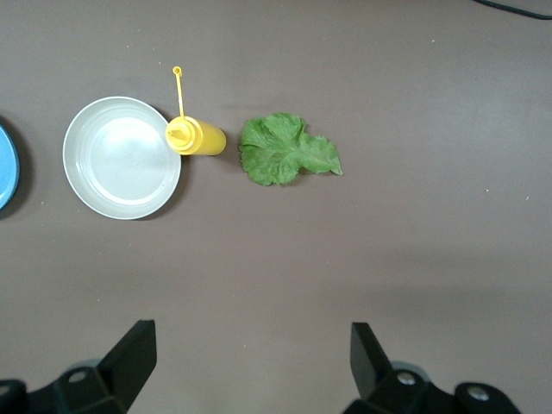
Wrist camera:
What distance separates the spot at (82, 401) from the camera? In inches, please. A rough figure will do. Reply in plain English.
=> Along the camera's viewing axis, the spot at (82, 401) is 4 inches out.
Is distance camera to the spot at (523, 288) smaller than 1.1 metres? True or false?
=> true
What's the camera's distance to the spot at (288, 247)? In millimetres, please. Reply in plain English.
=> The spot at (288, 247) appears at a camera distance of 568 millimetres.
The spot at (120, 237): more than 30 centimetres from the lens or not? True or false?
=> true
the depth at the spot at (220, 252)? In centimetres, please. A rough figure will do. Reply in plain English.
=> In this image, the depth of the spot at (220, 252) is roughly 58 centimetres.
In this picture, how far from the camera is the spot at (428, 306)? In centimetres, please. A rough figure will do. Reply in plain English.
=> The distance from the camera to the spot at (428, 306) is 57 centimetres.
